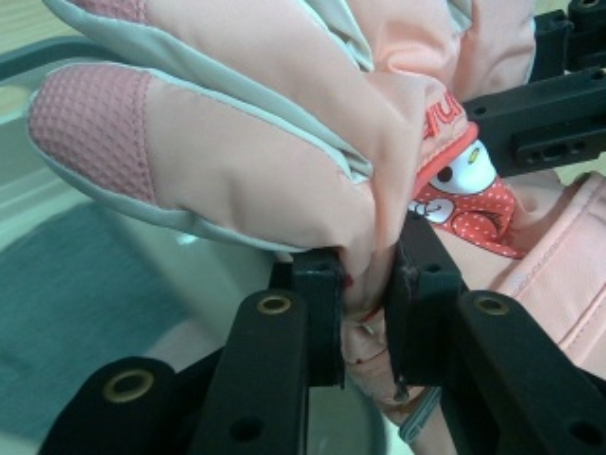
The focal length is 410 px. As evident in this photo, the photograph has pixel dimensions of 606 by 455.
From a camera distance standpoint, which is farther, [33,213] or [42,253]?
[33,213]

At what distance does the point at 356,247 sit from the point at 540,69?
8.9 centimetres

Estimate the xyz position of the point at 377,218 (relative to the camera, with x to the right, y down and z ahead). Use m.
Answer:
(0.015, -0.002, 0.081)

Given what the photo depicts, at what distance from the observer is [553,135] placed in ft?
0.28

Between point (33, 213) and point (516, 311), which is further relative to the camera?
point (33, 213)

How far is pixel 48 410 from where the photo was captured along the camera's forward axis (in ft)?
0.67

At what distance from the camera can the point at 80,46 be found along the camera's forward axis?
8.63 inches

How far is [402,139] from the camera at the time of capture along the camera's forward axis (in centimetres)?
7.4

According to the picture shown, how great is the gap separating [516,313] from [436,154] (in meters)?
0.04

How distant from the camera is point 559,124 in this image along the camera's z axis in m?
0.09

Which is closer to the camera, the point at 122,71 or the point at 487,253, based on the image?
the point at 122,71

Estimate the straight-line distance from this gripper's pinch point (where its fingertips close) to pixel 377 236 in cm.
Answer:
3.2

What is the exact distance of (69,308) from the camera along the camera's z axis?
22.5 cm

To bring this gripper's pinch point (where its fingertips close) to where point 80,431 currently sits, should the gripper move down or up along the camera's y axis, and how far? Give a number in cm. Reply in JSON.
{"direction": "down", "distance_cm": 1.7}

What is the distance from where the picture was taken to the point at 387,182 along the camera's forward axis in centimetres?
7.8

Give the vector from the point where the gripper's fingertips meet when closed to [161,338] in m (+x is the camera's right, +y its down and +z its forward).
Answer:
(-0.092, 0.053, 0.116)

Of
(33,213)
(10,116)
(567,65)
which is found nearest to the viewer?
(567,65)

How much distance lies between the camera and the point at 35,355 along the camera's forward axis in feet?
0.70

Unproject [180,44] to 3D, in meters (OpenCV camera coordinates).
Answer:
(-0.019, -0.029, 0.065)

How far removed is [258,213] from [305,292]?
0.02 meters

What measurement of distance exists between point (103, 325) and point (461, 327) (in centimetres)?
21.2

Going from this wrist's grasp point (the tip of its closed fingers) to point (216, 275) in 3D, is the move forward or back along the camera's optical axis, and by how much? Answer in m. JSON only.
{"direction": "forward", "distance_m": 0.155}

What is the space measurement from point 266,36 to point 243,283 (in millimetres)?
211

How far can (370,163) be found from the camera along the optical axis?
7.6 cm

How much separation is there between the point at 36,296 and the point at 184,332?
80 mm

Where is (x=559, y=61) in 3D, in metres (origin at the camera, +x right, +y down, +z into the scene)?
(0.077, -0.050, 0.119)

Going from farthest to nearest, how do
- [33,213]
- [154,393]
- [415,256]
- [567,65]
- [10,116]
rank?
[33,213]
[10,116]
[567,65]
[415,256]
[154,393]
